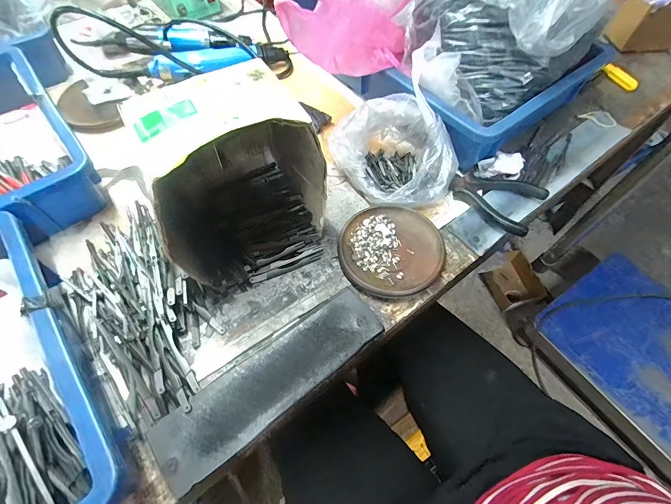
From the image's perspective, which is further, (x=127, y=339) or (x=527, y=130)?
(x=527, y=130)

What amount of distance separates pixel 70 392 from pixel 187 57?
18.42 inches

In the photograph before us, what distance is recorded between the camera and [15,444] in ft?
0.736

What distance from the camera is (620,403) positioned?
770 millimetres

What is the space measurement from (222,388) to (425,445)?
0.969 ft

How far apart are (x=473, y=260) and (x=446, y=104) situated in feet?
0.616

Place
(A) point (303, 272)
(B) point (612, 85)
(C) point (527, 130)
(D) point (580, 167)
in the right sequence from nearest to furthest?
1. (A) point (303, 272)
2. (D) point (580, 167)
3. (C) point (527, 130)
4. (B) point (612, 85)

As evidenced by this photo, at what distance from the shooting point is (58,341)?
0.836 ft

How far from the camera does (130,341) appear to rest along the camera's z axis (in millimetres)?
292

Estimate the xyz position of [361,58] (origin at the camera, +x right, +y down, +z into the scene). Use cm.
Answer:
(3.3, -24.0, 42.6)

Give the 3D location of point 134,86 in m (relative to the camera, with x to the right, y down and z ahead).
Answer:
(-0.302, -0.248, 0.513)

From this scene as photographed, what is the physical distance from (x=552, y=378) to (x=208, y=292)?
0.953 metres

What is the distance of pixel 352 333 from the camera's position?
0.323 m

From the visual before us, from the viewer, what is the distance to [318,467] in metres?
0.372

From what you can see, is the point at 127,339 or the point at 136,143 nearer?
the point at 136,143

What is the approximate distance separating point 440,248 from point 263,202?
201 millimetres

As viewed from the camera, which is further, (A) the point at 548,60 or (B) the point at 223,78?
(A) the point at 548,60

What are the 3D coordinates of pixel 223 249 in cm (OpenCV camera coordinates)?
(-11.7, -0.2, 35.6)

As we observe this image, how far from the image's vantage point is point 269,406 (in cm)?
28.8

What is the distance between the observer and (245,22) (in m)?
0.609

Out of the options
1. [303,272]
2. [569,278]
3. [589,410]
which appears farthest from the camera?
[569,278]

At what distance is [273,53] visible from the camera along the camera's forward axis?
1.757ft

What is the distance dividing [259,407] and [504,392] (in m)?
0.298
